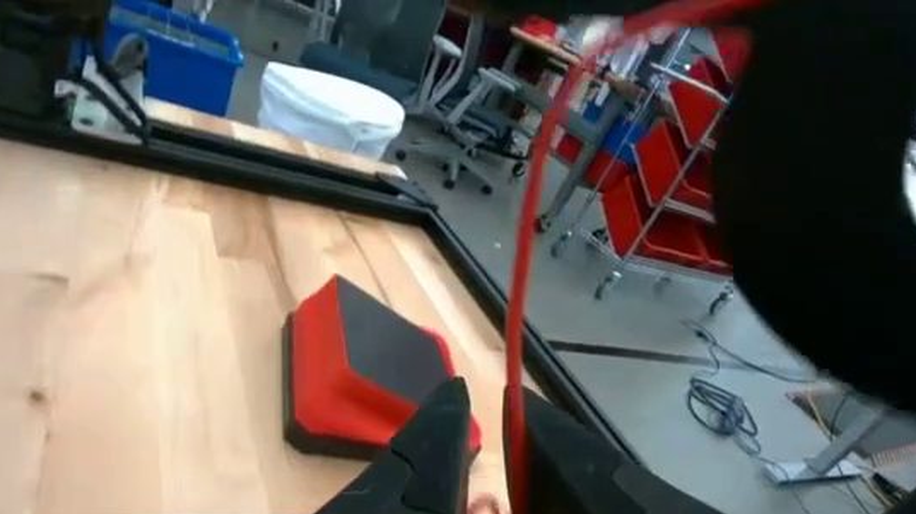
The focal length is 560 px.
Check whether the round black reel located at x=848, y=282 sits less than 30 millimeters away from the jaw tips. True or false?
false

